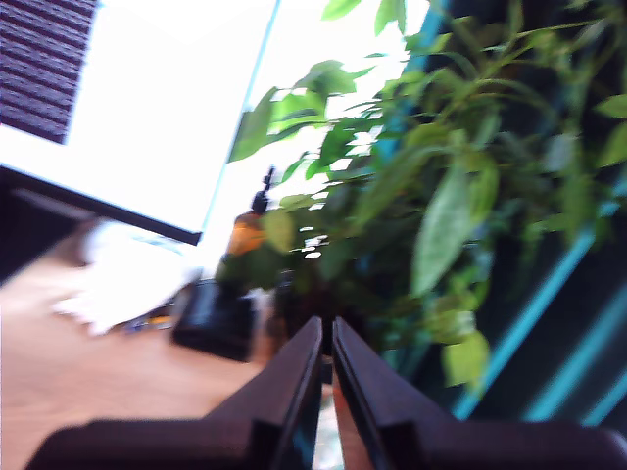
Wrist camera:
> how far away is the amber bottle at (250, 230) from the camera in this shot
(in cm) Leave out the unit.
56.9
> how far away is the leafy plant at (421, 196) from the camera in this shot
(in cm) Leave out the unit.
43.9
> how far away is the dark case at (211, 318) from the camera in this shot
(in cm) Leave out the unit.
52.9
